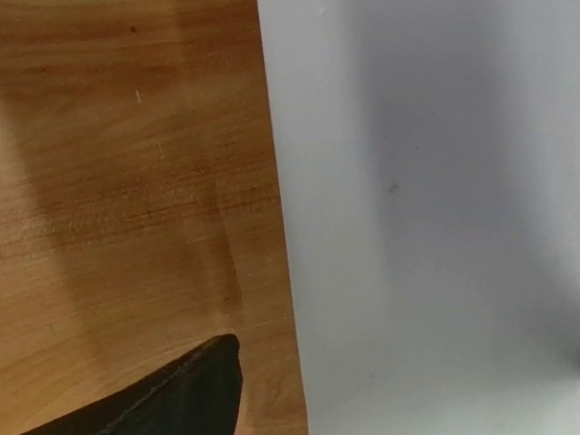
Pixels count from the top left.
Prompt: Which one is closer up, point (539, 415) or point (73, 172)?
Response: point (73, 172)

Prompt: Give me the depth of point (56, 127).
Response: 139 mm

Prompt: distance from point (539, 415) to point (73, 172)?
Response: 129 mm

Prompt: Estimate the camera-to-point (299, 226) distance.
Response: 148 mm

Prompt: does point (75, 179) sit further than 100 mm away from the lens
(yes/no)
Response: yes

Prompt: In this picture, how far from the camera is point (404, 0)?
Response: 130 mm

